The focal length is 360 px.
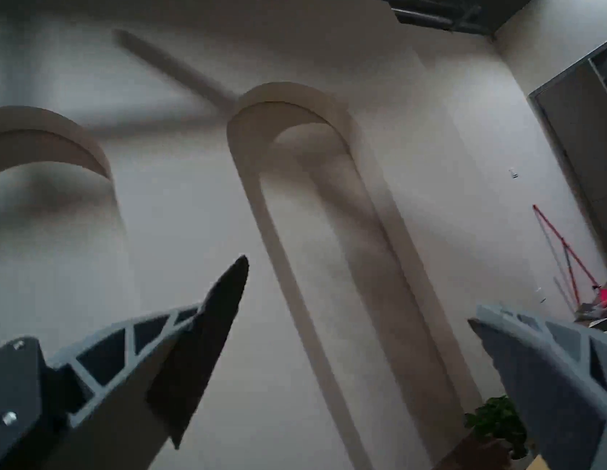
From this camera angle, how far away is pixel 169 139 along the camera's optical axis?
1519 millimetres

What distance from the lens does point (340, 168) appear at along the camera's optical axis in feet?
6.798

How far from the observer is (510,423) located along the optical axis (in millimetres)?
1430

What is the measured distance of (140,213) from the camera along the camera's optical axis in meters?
1.387

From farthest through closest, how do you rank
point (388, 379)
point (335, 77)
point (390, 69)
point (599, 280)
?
point (599, 280) > point (390, 69) > point (335, 77) > point (388, 379)

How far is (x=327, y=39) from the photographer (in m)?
2.127

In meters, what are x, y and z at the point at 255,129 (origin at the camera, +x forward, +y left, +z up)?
(1.919, 0.272, 0.565)

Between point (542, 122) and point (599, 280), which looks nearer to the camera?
point (599, 280)

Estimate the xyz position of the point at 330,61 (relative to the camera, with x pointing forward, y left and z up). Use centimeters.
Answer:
(206.9, -14.4, 106.1)

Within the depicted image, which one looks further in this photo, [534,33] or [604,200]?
[534,33]

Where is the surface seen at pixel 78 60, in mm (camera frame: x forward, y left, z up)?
(1450, 1004, 746)

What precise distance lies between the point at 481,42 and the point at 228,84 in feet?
10.618

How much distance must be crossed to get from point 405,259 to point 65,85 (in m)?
1.841

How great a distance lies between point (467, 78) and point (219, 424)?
11.029 ft

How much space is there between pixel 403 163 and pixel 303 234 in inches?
29.82

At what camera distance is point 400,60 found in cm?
238.2

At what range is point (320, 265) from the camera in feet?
5.986

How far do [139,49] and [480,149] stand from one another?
253.5 cm

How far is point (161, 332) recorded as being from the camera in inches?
3.36

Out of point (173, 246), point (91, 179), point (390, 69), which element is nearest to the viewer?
point (173, 246)

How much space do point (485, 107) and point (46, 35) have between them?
3288mm

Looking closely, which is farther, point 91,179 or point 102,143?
point 91,179

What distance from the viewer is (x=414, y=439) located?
5.641 ft
